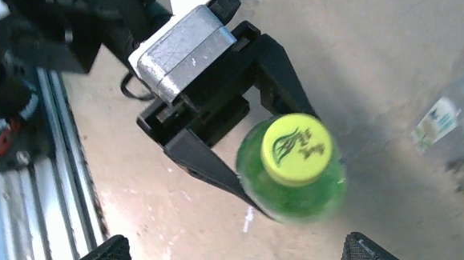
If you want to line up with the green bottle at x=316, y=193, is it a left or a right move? Right.
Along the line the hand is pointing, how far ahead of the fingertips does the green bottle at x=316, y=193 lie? Approximately 61 millimeters.
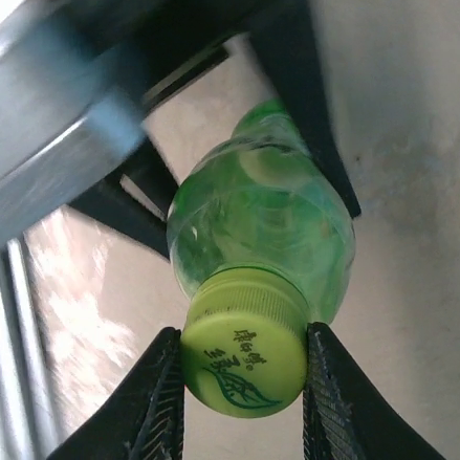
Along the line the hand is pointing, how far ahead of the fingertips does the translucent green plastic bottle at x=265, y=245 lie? Approximately 22 millimeters.
